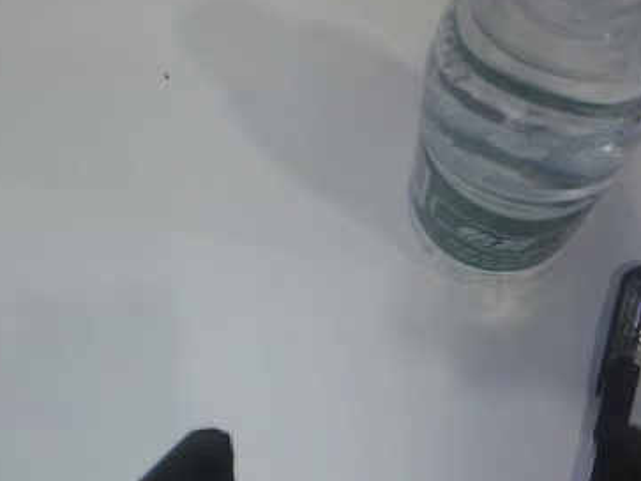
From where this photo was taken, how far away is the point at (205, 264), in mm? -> The depth of the point at (205, 264) is 316 millimeters.
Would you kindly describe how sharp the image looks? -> Somewhat blurry and soft
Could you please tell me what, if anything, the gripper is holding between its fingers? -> The gripper does not appear to be holding anything.
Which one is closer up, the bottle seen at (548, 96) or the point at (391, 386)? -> Looking at the bottle seen at (548, 96) and the point at (391, 386), what sits nearer the lens is the bottle seen at (548, 96).
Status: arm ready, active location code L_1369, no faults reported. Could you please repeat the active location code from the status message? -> L_1369
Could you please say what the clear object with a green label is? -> A plastic water bottle
